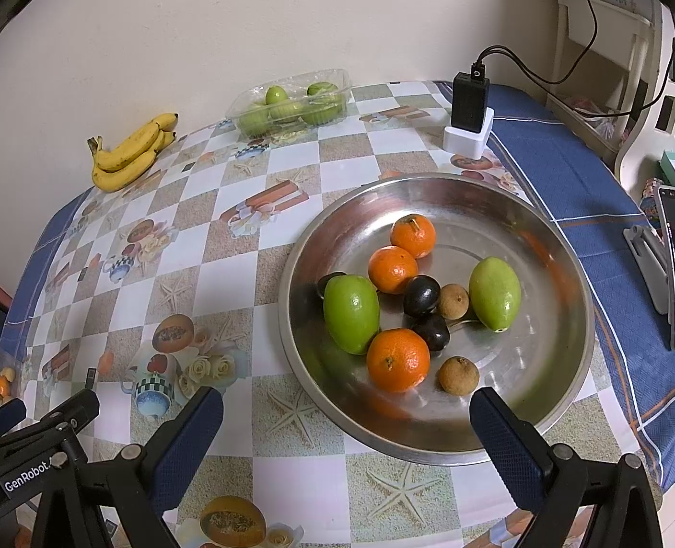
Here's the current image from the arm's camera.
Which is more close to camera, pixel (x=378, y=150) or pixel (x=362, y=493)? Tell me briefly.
Pixel (x=362, y=493) is nearer the lens.

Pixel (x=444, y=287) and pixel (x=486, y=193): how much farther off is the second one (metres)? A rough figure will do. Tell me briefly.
Depth difference is 0.04 metres.

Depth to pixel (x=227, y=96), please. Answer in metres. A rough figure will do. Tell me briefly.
Depth: 0.47 metres.

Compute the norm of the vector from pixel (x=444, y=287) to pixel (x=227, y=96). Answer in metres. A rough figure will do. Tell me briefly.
0.54 metres

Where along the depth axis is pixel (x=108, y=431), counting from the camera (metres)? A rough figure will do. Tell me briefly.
Pixel (x=108, y=431) sits about 0.19 metres away.

